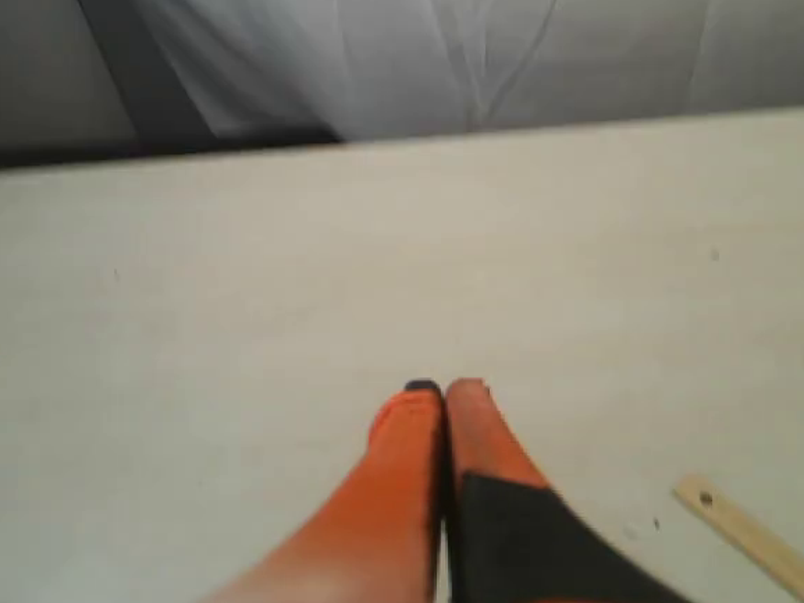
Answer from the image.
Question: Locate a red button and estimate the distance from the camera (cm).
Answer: I don't see any red button in this image.

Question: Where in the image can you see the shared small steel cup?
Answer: I'd need a view that shows the shared small steel cup, and this one doesn't.

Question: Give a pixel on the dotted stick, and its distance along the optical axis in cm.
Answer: [762, 547], 39 centimetres

